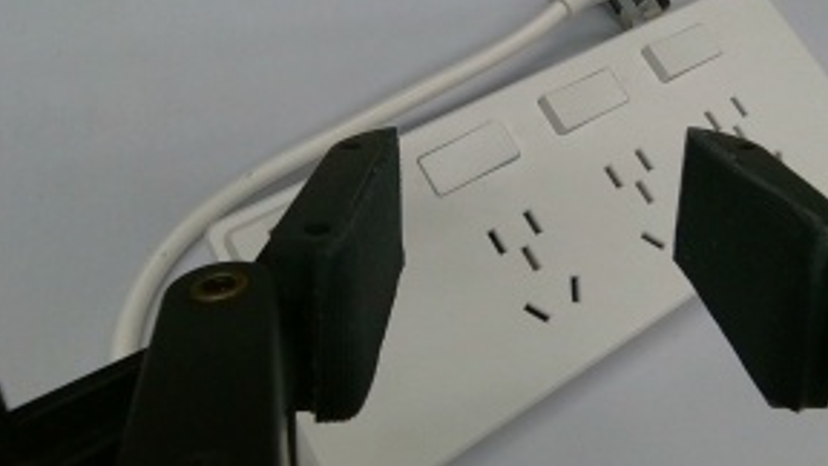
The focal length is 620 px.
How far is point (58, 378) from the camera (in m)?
0.169
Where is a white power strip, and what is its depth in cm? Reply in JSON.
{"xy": [539, 174], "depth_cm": 19.1}
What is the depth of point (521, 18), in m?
0.241
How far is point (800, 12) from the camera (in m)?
0.269
